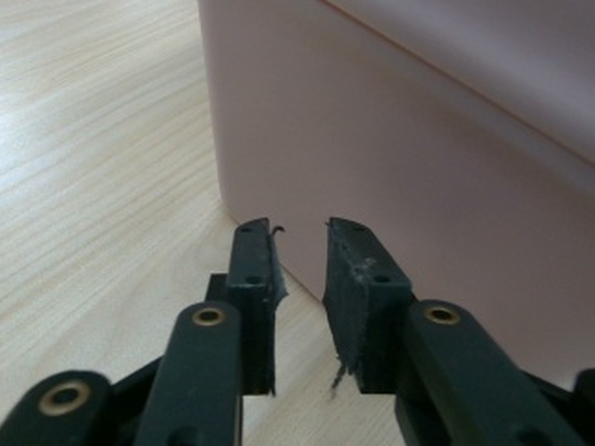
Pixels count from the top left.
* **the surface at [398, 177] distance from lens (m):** 0.101
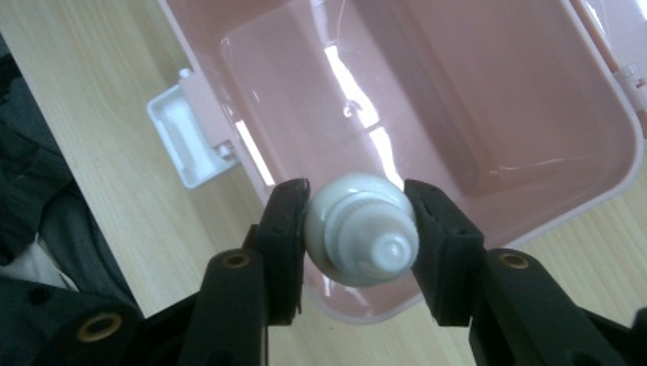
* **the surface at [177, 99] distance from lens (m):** 0.152
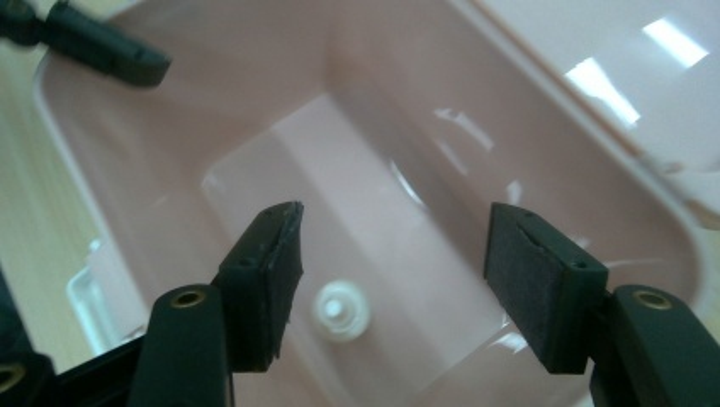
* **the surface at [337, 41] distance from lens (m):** 0.247
